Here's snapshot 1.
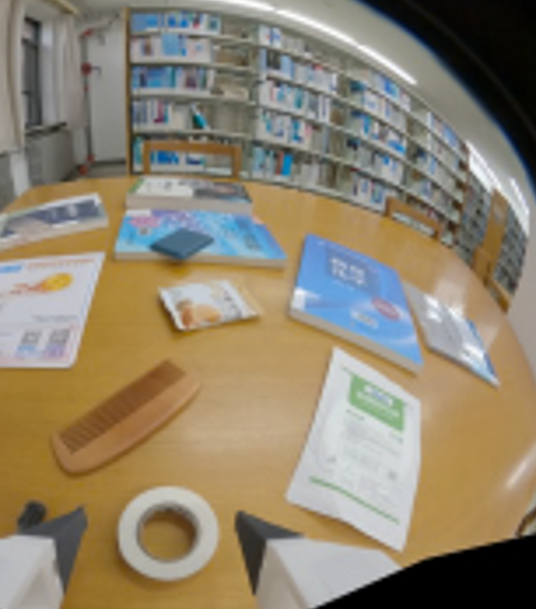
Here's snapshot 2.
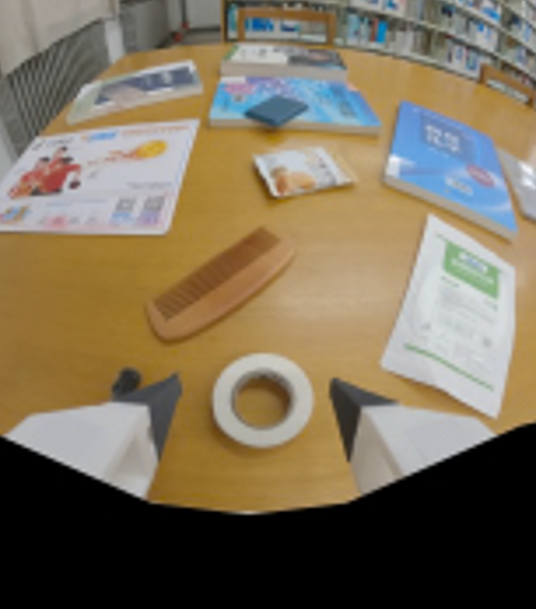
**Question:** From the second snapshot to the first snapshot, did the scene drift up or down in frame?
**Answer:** Down.

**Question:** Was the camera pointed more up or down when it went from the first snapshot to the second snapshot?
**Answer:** Down.

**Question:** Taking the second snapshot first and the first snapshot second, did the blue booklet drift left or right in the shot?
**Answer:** Left.

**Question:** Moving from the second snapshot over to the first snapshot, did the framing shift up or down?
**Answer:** Up.

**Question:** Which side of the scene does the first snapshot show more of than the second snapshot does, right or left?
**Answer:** Right.

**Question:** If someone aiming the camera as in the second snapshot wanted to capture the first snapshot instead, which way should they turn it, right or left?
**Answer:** Right.

